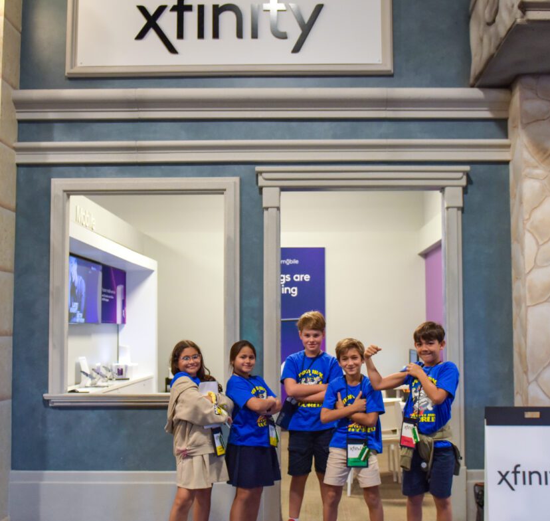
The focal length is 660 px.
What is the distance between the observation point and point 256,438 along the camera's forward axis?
12.1 ft

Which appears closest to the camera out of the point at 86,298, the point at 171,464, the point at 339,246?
the point at 171,464

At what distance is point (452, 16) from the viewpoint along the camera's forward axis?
4728mm

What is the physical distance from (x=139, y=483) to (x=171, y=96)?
104 inches

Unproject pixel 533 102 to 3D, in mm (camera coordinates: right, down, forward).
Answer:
(1733, -1060, 4438)

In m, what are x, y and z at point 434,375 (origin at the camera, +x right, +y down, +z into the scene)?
(0.85, 0.61, 3.50)

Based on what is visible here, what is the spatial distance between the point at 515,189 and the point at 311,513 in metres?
2.69

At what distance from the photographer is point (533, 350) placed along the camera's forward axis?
4256 millimetres

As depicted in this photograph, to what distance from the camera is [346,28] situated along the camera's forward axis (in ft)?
15.4

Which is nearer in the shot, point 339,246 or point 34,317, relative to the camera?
point 34,317

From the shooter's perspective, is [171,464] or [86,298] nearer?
[171,464]

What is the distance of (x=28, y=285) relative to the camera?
4630 mm

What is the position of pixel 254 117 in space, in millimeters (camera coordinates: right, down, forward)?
(-145, -994, 4658)

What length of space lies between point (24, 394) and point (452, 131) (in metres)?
3.48

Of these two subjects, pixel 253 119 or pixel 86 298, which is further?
pixel 86 298

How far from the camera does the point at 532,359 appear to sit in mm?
4251

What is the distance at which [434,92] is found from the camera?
4593 millimetres

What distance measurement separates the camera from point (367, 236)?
946cm

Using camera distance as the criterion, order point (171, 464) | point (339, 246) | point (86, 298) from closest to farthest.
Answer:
1. point (171, 464)
2. point (86, 298)
3. point (339, 246)

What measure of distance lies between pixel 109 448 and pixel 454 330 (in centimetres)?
247

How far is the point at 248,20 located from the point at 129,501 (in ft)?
11.2

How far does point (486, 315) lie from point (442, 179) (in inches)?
39.1

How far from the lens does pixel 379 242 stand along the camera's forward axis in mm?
9438
